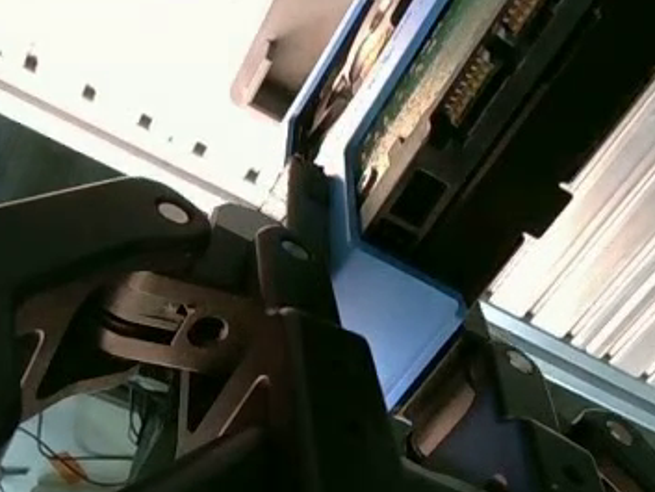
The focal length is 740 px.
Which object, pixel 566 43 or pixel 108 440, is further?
pixel 108 440

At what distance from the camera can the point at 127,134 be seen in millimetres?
498

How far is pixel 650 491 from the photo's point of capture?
0.361 ft

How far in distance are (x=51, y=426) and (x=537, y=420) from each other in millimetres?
1555

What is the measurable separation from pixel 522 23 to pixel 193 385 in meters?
0.07

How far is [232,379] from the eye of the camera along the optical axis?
0.10 m

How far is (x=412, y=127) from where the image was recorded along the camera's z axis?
0.428ft

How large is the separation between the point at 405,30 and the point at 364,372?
0.09m

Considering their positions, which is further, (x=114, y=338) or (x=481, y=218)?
(x=481, y=218)

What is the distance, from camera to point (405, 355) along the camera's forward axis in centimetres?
13.5

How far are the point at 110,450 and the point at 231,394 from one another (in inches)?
61.09

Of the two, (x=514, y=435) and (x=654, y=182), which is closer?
(x=514, y=435)

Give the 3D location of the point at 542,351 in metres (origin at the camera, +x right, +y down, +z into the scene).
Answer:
(0.170, 0.084, 0.580)

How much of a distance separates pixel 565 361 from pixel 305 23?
1.087ft

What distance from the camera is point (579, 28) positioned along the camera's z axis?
0.11 m

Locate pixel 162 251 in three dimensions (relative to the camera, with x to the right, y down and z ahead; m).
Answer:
(-0.023, 0.001, 0.102)

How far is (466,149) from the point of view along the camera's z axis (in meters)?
0.12

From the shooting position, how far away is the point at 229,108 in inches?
19.30

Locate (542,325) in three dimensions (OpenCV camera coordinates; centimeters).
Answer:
(16.7, 6.2, 57.1)

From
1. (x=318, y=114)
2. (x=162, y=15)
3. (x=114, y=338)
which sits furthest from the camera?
(x=162, y=15)

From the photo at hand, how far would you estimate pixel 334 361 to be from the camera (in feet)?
0.30

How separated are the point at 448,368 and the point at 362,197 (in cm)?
3.5

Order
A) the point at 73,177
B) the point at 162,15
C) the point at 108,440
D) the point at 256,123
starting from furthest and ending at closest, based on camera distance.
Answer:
1. the point at 108,440
2. the point at 73,177
3. the point at 256,123
4. the point at 162,15
